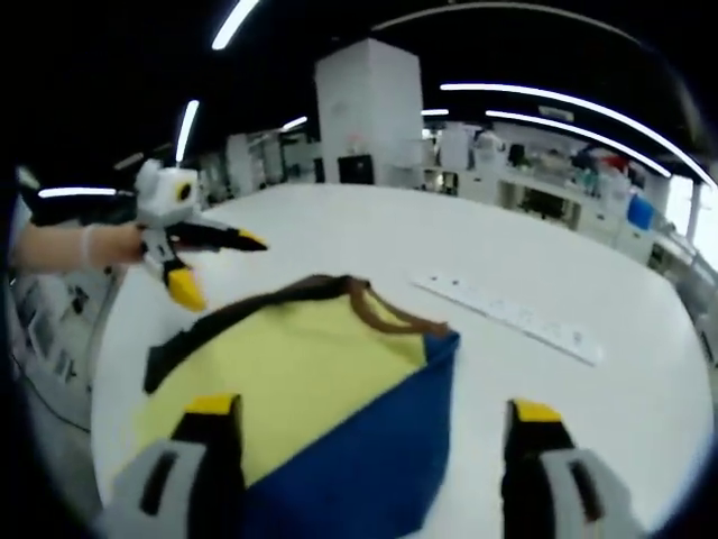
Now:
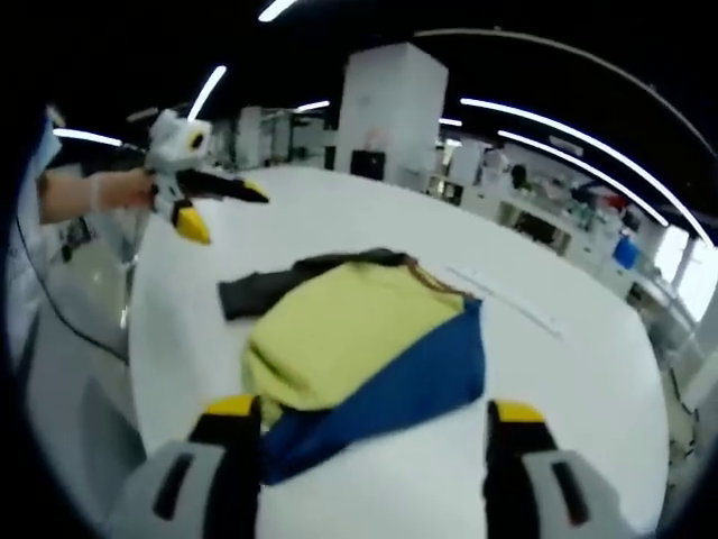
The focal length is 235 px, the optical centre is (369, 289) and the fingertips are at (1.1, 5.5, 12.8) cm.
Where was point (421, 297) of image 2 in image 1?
[363, 343]
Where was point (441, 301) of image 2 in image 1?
[392, 348]
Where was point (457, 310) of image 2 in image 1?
[415, 362]
